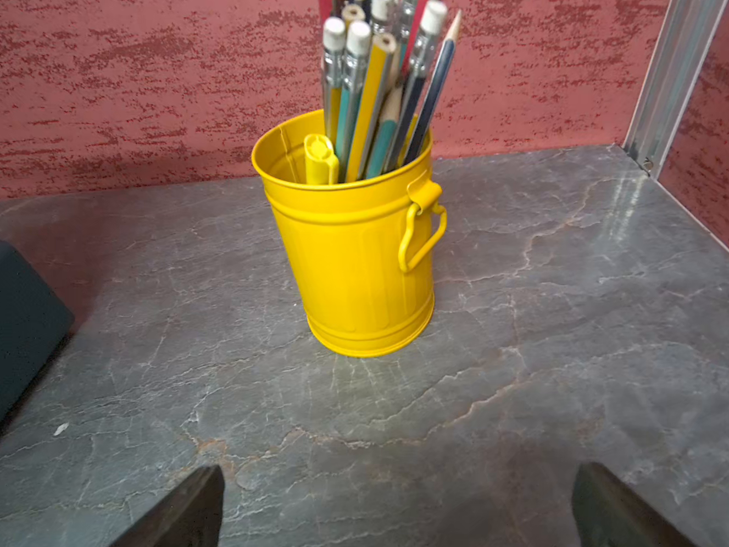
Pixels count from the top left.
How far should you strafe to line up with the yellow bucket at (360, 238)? left: 17 millimeters
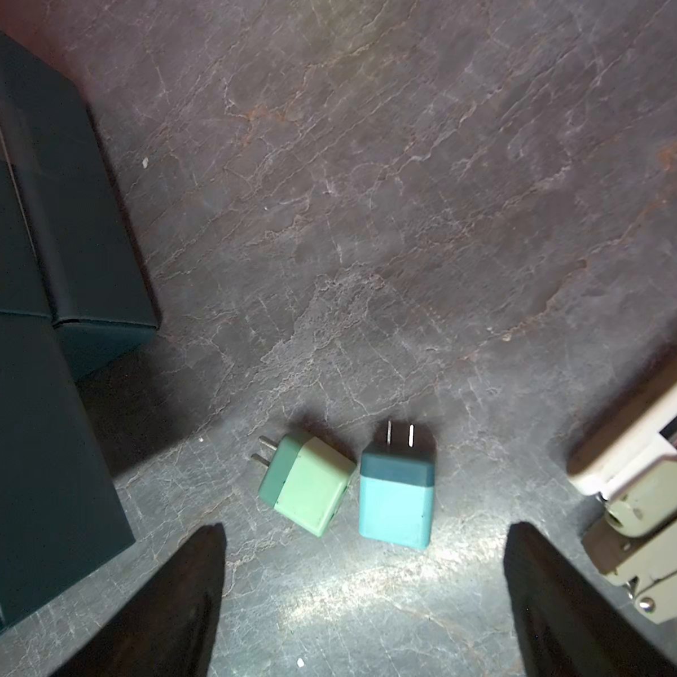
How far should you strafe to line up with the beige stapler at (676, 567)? right: 144 millimeters
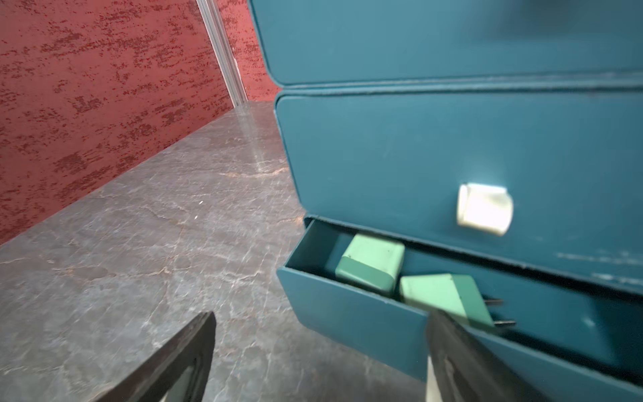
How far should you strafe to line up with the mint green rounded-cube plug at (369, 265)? right: 36 millimeters
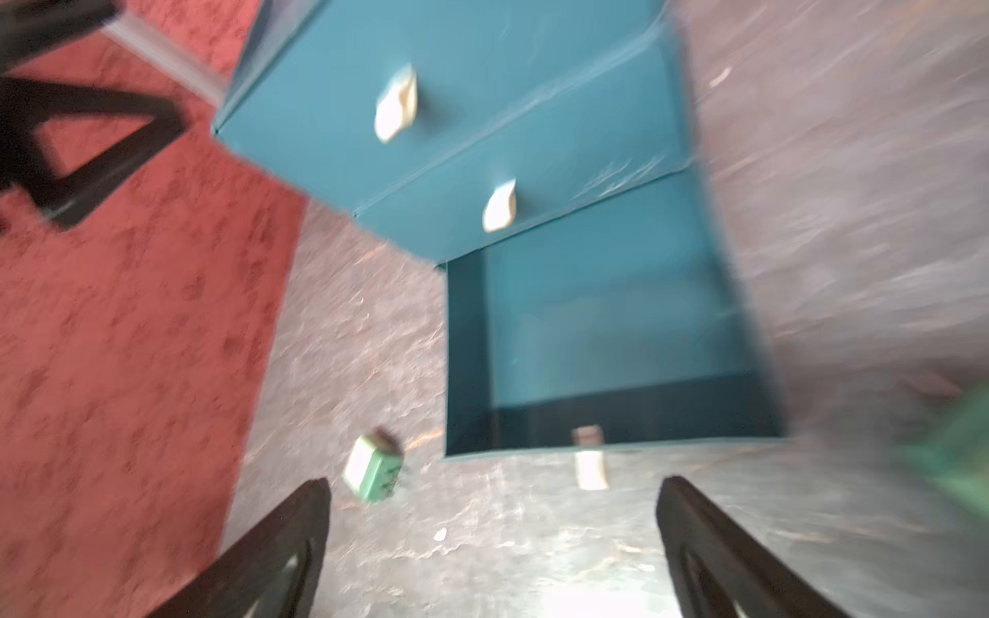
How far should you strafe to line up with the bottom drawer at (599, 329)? right: 80 millimeters
